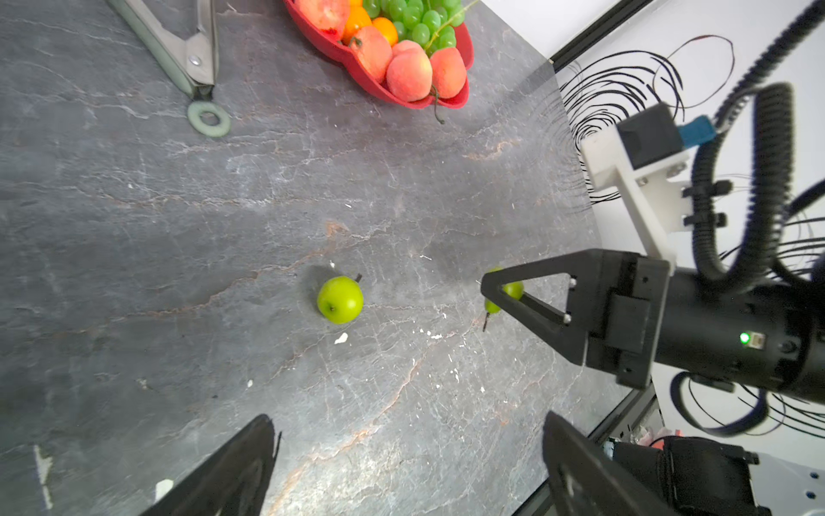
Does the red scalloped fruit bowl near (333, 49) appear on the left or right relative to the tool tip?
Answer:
Left.
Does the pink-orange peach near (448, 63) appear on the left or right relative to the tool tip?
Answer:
Right.
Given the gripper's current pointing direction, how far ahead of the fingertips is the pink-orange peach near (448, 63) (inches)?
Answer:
11.1 inches.
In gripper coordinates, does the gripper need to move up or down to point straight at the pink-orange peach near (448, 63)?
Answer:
Up.
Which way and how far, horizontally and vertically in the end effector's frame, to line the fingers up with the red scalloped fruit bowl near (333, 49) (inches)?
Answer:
Left: 2.2 inches, up: 4.9 inches.
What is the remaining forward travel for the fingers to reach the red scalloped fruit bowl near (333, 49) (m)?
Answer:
0.212 metres.
